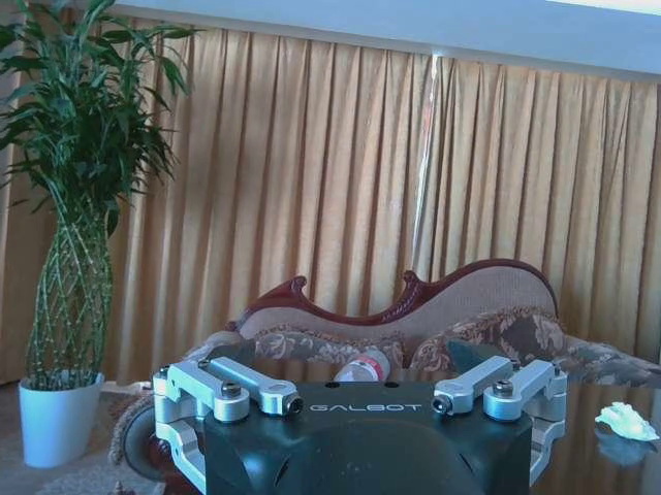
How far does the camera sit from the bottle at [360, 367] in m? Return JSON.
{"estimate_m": 0.69}
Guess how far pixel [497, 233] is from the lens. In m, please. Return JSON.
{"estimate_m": 2.72}
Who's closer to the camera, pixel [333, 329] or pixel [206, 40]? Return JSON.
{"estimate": "pixel [333, 329]"}
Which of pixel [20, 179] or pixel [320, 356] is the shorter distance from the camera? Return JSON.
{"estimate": "pixel [320, 356]"}
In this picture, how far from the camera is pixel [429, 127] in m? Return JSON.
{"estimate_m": 2.63}
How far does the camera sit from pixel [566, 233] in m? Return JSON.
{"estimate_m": 2.73}
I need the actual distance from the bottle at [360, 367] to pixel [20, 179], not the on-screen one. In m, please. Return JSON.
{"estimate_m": 2.65}
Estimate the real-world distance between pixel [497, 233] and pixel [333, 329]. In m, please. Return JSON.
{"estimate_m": 1.42}
